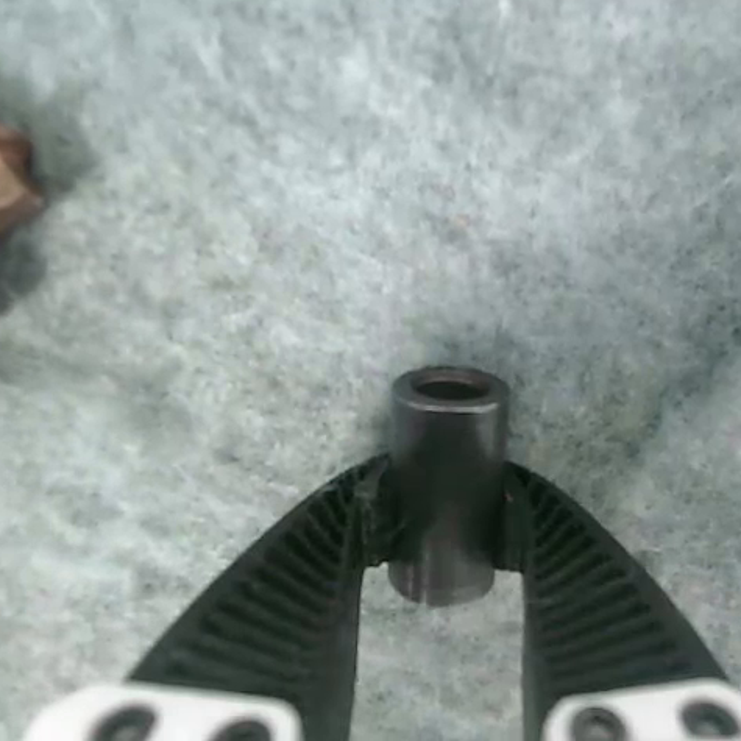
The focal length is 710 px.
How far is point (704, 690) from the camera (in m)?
0.076
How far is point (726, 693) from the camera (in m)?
0.075
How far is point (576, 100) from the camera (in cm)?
10.4
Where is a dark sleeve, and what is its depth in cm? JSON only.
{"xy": [450, 453], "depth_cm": 10.3}
